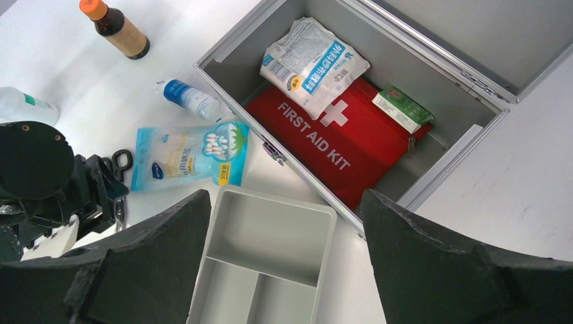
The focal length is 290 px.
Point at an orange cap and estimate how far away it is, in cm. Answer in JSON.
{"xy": [96, 13], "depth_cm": 37.7}
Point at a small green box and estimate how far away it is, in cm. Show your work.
Pixel: (394, 102)
Endpoints: (381, 91), (422, 124)
Apparent size = √((422 - 381)² + (124 - 91)²) = 53 px
Real size ≈ 5.8 cm
Distance from the camera = focal length · real size / apparent size = 290 · 5.8 / 53 = 31.7 cm
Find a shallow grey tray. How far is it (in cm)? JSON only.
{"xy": [271, 231], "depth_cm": 35.9}
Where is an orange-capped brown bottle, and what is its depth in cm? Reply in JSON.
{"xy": [116, 28], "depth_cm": 40.3}
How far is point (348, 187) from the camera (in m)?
0.334
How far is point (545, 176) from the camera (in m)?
0.326
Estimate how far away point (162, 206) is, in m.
0.395
